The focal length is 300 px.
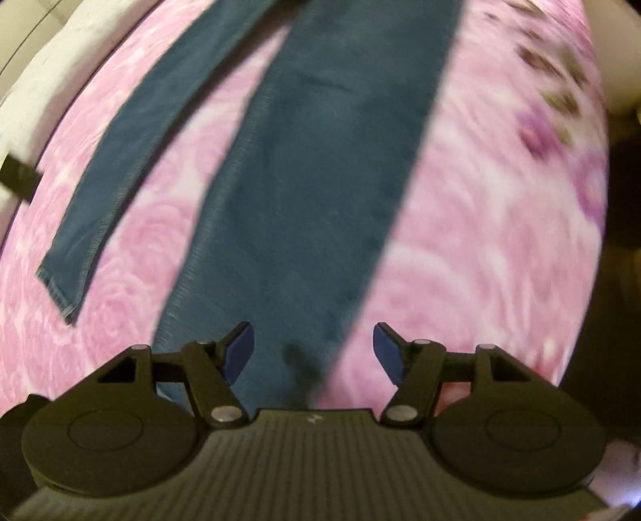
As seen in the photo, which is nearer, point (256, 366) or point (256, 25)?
point (256, 366)

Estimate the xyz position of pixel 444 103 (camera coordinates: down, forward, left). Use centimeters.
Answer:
(-14.8, 22.7, -11.6)

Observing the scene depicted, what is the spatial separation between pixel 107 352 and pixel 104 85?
22.53 inches

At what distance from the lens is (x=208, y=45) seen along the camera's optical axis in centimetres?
34.1

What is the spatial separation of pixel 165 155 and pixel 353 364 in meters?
0.30

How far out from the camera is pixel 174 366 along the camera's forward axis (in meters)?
0.08

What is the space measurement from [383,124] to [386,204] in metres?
0.08

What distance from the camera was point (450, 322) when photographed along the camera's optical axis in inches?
7.61

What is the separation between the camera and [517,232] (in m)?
0.19

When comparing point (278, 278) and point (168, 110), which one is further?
point (168, 110)

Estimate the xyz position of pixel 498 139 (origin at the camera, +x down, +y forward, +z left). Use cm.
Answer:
(-11.0, 20.9, -15.8)

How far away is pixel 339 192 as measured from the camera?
230 mm

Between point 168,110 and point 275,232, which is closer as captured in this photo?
point 275,232

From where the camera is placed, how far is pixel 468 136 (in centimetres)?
21.6

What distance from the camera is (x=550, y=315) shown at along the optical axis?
0.17 meters

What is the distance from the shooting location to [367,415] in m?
0.06

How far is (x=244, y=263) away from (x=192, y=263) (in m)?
0.06
